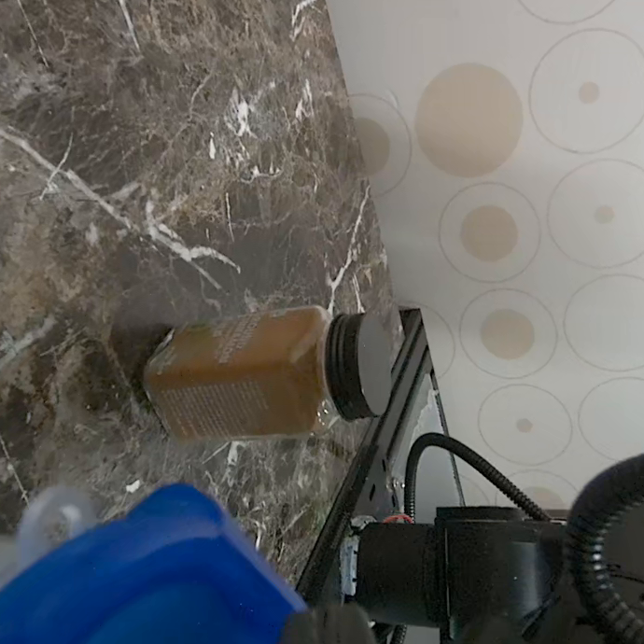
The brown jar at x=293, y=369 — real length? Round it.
That's around 11 centimeters.
